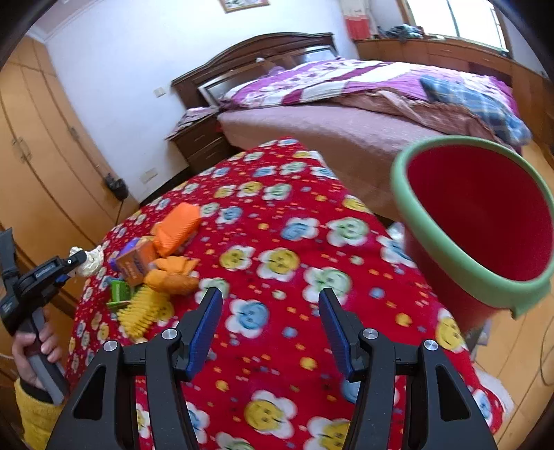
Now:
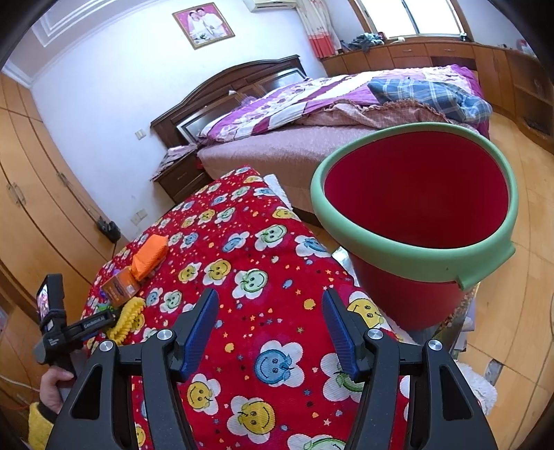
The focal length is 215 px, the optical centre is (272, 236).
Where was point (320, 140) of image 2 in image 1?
[360, 123]
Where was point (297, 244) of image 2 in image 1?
[382, 246]
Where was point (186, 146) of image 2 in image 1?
[206, 108]
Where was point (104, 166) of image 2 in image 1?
[118, 122]
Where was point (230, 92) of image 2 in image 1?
[258, 59]
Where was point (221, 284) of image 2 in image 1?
[287, 281]
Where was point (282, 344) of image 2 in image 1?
hidden
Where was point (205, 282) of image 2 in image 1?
[262, 274]
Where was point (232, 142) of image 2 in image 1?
[258, 109]
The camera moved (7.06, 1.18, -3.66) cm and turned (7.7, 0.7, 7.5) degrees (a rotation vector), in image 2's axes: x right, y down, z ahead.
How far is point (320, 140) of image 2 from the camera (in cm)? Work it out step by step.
Same point in image 1: (360, 123)
Lens distortion: too large to triangulate
Estimated depth: about 67.9 cm
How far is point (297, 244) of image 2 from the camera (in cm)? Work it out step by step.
Same point in image 1: (382, 246)
Lens distortion: too large to triangulate
Estimated depth: about 20.2 cm
